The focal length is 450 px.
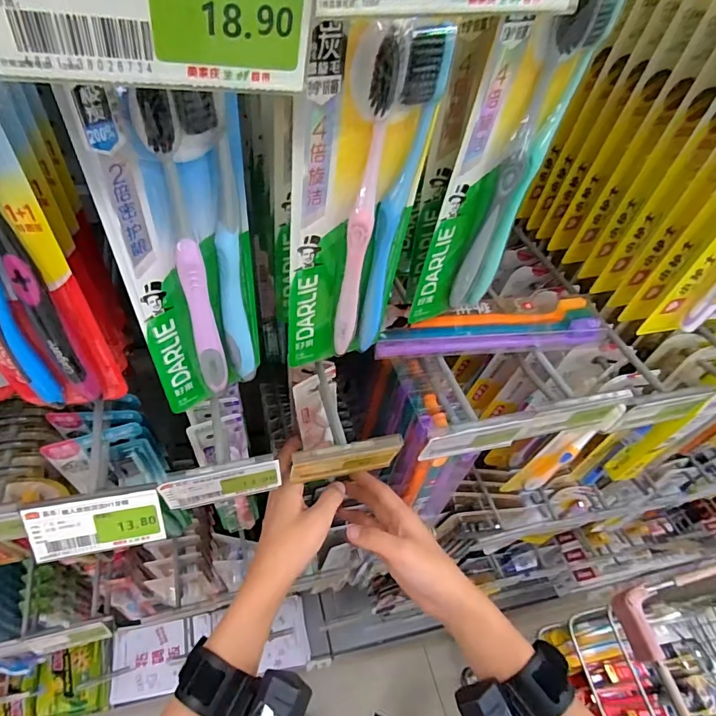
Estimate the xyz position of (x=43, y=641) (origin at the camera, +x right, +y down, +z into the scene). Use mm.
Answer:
(-345, 310, 440)

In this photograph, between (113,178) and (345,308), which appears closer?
(113,178)

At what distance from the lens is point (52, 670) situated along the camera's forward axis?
87.1cm

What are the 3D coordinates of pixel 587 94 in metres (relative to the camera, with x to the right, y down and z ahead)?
(0.178, -0.203, 0.398)

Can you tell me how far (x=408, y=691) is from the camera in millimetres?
1071

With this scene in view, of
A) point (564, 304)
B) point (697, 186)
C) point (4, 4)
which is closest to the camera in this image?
point (4, 4)

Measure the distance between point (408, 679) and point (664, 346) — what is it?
1.046m

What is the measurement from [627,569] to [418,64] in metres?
1.313

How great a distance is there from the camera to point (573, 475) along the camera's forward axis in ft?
1.897

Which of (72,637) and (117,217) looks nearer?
(117,217)

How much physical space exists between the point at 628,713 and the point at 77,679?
1.055 meters

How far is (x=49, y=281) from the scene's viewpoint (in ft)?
0.681

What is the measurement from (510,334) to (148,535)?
12.81 inches

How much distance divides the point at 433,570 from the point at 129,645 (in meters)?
0.973

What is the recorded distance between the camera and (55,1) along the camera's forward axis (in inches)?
4.37

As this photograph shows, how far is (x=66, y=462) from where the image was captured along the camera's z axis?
0.330 meters

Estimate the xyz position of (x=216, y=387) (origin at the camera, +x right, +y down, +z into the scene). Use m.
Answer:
(-0.093, 0.020, 0.288)

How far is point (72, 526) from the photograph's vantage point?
26.9cm

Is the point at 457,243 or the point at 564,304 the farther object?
the point at 564,304

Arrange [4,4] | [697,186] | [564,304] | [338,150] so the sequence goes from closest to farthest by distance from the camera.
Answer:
1. [4,4]
2. [338,150]
3. [697,186]
4. [564,304]

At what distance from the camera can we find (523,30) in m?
0.218

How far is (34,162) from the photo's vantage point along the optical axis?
19.4 cm

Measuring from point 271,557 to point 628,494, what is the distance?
60.5 centimetres
